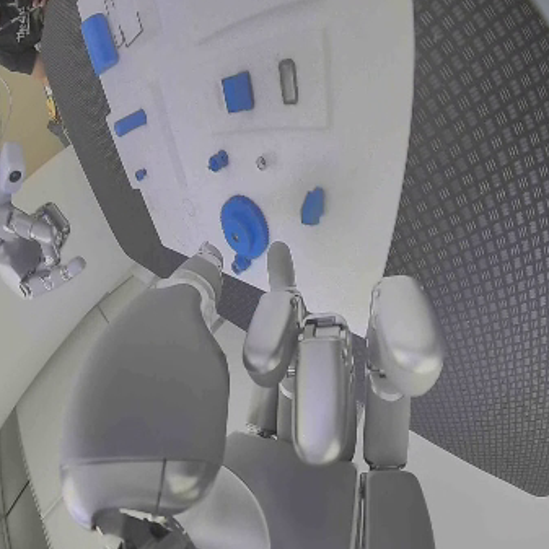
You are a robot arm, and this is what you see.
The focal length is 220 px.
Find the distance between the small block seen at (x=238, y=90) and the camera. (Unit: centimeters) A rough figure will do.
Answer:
Close to 14 cm.
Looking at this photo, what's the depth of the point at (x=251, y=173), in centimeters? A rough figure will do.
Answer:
About 20 cm.
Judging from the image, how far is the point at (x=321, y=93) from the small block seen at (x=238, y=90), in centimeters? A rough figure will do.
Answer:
6 cm
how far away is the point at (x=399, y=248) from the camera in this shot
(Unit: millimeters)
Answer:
Maybe 163 mm.
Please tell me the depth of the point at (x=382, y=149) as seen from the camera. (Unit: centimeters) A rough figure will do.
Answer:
Looks like 13 cm.
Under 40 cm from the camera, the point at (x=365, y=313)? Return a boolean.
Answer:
true
